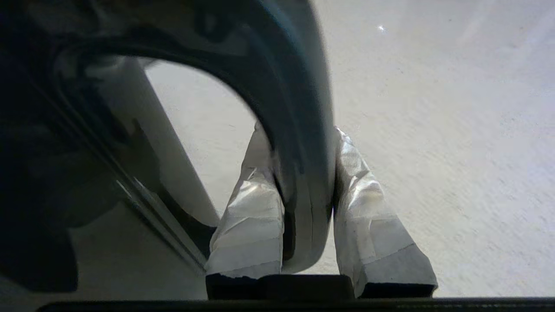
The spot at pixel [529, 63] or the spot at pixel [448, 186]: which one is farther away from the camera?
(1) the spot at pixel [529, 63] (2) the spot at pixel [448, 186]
1
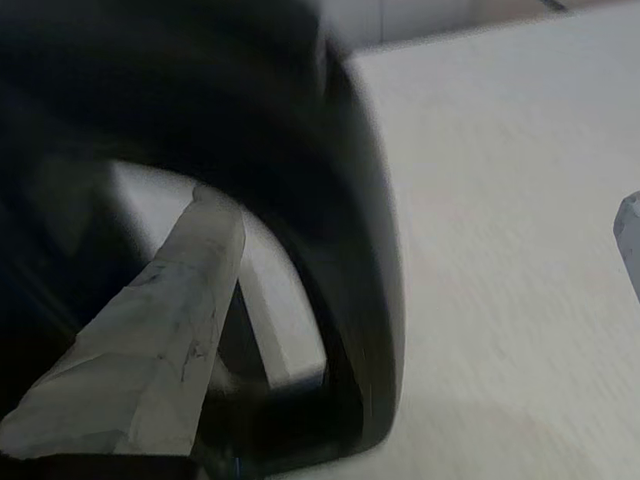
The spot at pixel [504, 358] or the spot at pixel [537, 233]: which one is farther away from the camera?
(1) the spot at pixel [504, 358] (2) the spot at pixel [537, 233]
2
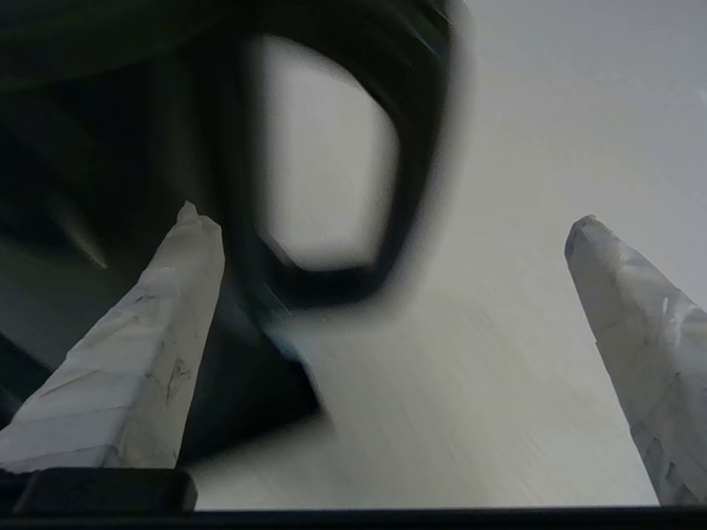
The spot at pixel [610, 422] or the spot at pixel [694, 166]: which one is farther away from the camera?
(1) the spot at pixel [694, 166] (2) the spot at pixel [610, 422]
1
